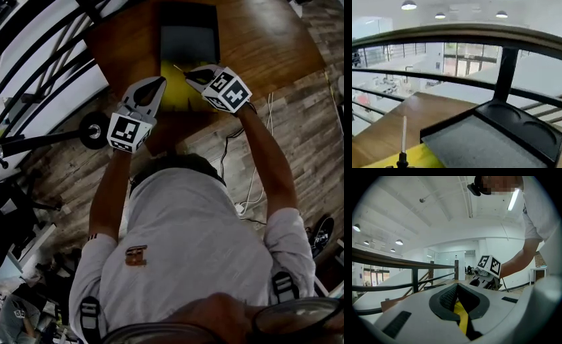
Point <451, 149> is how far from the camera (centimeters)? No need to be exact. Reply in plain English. I'd say 19 cm.
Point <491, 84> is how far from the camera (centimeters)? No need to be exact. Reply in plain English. I'd say 61 cm.
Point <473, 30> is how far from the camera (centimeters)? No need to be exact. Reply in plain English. I'd say 52 cm.
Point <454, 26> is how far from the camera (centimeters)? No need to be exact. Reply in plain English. I'd say 53 cm.
